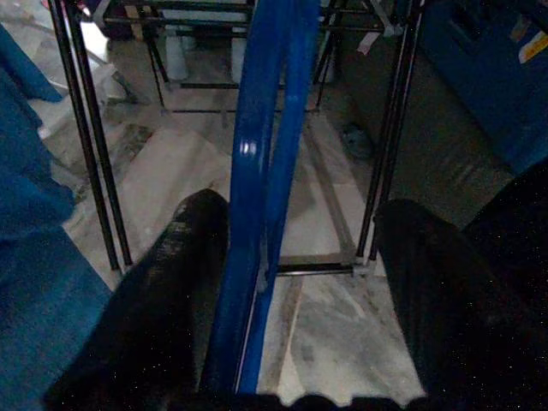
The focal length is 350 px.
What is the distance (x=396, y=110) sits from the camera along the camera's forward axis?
64.3 cm

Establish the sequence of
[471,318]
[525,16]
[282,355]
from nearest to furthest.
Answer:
[471,318] → [525,16] → [282,355]

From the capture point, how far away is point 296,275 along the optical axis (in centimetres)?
83.8

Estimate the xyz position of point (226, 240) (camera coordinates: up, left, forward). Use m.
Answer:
(-0.011, 0.014, 0.098)

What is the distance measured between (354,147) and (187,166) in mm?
518

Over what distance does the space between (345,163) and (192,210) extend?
40.07 inches

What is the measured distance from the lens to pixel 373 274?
86.8 centimetres

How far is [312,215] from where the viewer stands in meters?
0.954

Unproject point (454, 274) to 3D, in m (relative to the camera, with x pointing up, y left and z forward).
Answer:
(-0.014, -0.034, 0.065)

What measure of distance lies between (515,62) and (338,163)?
590mm

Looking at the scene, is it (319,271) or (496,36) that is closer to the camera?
(496,36)

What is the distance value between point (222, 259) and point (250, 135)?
0.034 metres

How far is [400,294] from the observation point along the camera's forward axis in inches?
3.30

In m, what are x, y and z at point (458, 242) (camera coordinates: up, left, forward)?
(-0.009, -0.038, 0.072)

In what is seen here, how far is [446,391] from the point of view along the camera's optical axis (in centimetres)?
6.7

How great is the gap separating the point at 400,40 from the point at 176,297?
64.9 centimetres

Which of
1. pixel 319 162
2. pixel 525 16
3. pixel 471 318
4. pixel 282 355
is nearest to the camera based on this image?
pixel 471 318

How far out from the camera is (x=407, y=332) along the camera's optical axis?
80 millimetres

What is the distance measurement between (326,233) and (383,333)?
10.90 inches

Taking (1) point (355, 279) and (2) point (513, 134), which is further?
(1) point (355, 279)

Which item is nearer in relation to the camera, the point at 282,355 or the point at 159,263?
the point at 159,263

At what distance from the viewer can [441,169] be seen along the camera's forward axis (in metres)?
0.700

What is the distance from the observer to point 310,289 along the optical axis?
2.725ft
